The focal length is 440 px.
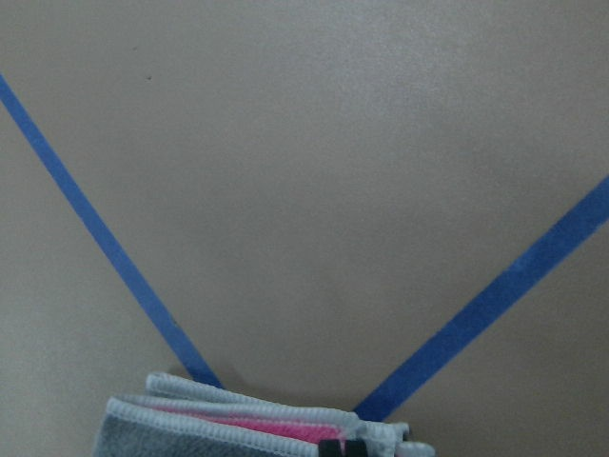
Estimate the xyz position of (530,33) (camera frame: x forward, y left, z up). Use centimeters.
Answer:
(15.9, -8.2, 7.0)

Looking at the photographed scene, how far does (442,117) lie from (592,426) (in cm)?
11.7

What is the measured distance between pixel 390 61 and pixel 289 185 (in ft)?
0.21

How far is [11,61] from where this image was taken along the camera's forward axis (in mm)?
269

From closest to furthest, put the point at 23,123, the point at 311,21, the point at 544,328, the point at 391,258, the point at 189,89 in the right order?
the point at 544,328 < the point at 391,258 < the point at 311,21 < the point at 189,89 < the point at 23,123

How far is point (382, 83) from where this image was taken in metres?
0.18

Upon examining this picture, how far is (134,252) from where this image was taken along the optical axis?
0.22 m

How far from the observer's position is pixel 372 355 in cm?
16.9

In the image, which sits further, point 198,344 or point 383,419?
point 198,344

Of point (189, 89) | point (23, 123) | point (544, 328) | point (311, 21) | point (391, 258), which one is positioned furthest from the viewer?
point (23, 123)

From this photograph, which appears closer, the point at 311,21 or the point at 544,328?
the point at 544,328

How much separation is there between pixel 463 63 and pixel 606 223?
2.99 inches

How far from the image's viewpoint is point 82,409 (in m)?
0.22

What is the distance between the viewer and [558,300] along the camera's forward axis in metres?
0.15

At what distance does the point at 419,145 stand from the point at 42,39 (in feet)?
0.77

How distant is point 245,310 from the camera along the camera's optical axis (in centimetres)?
19.2

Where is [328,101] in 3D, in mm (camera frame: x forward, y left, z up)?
(187, -10, 53)

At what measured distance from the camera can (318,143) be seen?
18.7 cm

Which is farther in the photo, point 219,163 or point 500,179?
point 219,163

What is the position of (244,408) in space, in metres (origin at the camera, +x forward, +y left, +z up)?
(0.174, 0.024, -0.072)

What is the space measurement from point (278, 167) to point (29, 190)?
0.519 ft

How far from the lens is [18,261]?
249 mm

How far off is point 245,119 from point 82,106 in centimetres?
10.5
